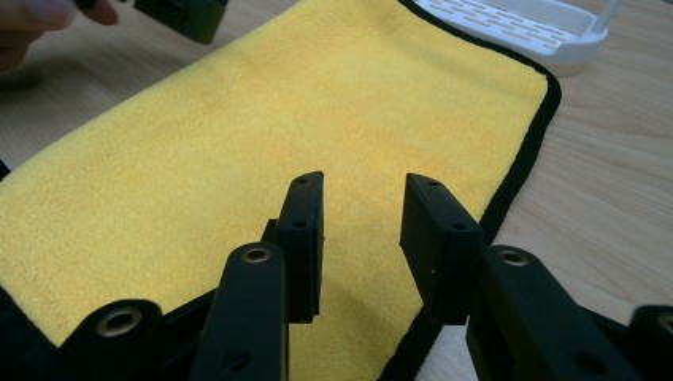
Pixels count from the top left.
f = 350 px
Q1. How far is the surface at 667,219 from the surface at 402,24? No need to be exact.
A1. About 20 cm

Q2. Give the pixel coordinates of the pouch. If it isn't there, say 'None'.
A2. None

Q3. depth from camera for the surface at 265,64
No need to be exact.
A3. About 22 cm

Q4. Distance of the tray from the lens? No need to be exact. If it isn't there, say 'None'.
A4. About 26 cm

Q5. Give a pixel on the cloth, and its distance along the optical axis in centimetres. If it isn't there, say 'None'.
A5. 318,119, 20 cm

